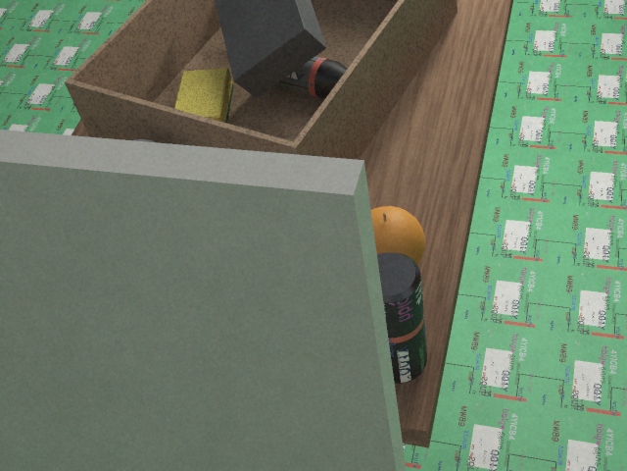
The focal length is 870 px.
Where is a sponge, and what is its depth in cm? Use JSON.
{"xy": [206, 93], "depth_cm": 105.7}
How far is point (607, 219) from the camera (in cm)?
179.6
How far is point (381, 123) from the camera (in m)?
1.024
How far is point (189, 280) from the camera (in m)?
0.432
